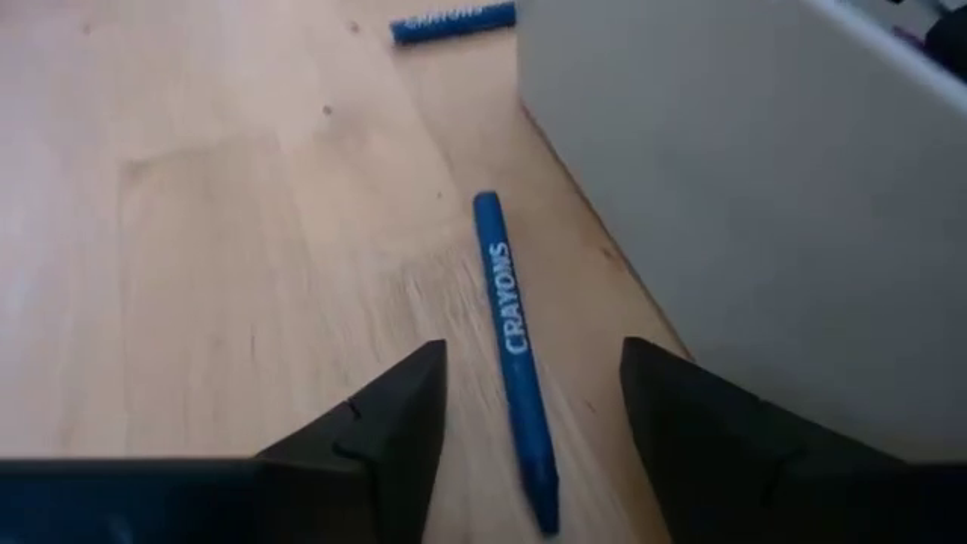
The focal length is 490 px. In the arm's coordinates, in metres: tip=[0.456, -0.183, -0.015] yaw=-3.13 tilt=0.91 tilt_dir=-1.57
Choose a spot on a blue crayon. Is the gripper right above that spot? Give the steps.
Blue crayon: pixel (512, 348)
Going straight down, the gripper lands at: (533, 356)
Error right in the image ~ -0.005 m
Error up in the image ~ -0.003 m
Image right, in the arm's axes = (cos(yaw), sin(yaw)) = (cos(-3.13), sin(-3.13)) = (-1.000, -0.012)
Image up, in the arm's axes = (-sin(yaw), cos(yaw)) = (0.012, -1.000)
Move = error right * image right + error up * image up = -0.005 * (-1.000, -0.012) + (-0.003) * (0.012, -1.000) = (0.005, 0.003) m
Goal = tip + move = (0.456, -0.183) + (0.005, 0.003) = (0.461, -0.180) m
Length of the move = sqrt(0.005**2 + 0.003**2) = 0.006 m
Lined up (within 0.02 m)? 0.006 < 0.02, so yes
